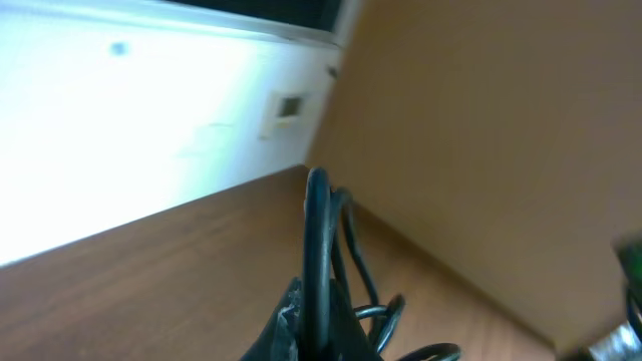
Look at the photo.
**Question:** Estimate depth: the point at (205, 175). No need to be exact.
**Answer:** About 29 in.

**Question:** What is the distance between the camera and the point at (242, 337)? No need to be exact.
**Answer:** About 20 in.

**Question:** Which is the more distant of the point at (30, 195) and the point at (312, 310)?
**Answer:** The point at (30, 195).

